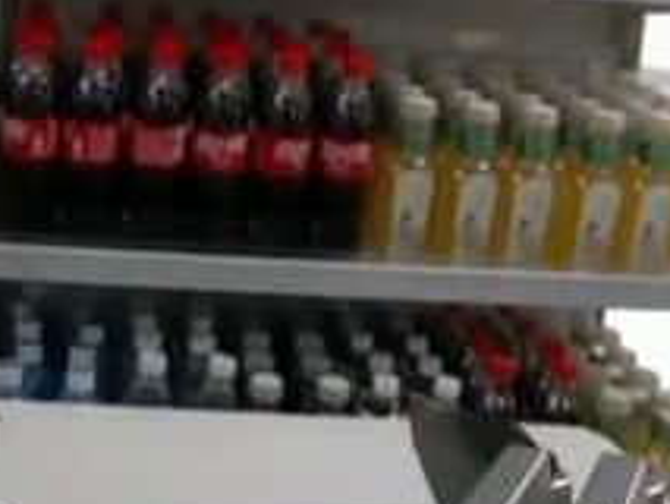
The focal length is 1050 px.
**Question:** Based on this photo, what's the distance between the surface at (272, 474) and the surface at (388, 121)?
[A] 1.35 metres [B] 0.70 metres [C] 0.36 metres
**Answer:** B

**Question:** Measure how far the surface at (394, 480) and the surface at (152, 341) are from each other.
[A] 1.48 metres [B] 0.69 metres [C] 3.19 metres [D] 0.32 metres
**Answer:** B

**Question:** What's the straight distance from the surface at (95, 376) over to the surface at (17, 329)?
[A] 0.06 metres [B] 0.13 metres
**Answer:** B

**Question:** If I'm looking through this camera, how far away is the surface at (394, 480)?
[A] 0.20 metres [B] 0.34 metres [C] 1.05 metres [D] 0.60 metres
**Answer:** D

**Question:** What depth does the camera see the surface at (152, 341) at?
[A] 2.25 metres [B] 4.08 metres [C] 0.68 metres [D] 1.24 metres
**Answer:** D

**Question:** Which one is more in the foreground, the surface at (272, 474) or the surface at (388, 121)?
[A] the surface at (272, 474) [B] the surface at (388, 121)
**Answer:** A

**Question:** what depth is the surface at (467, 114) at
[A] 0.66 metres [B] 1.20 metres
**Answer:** B

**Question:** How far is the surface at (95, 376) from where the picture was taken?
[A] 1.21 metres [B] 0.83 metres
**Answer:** A

